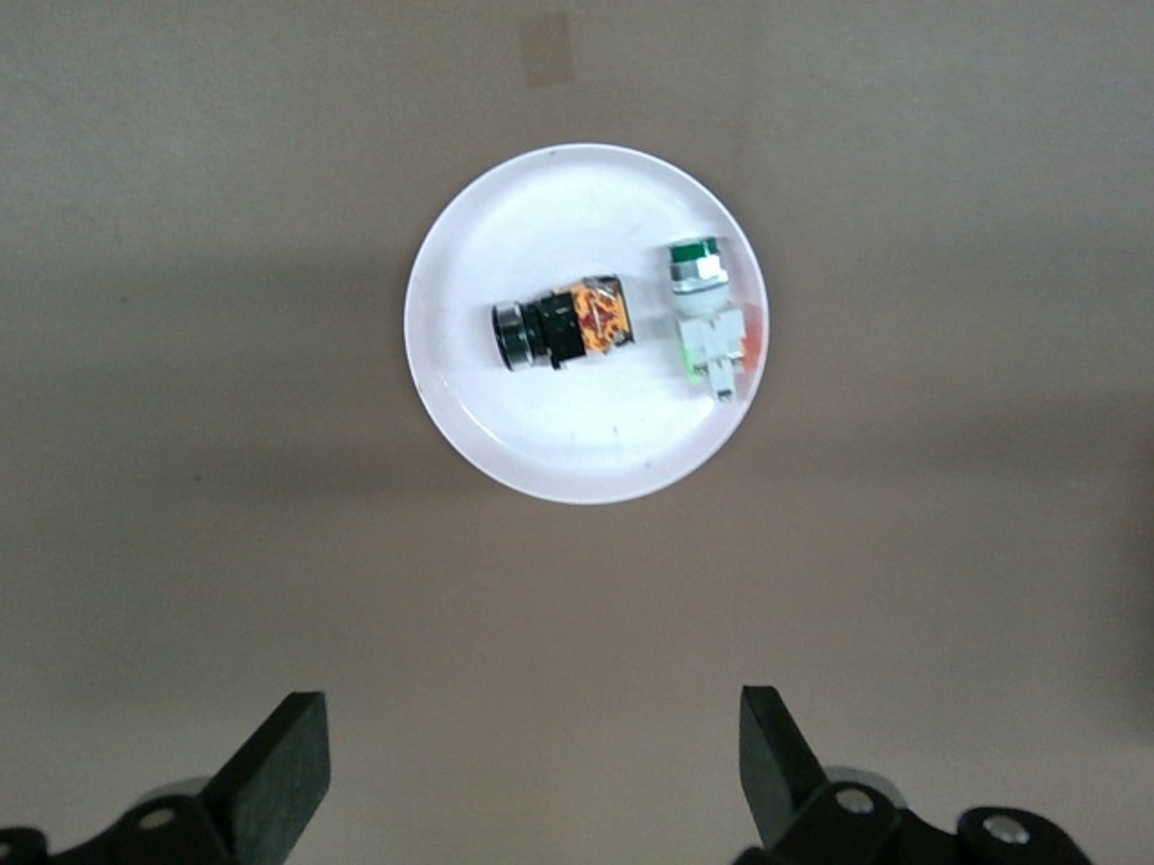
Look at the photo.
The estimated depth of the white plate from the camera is 39 centimetres.
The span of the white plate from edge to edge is 18 centimetres.
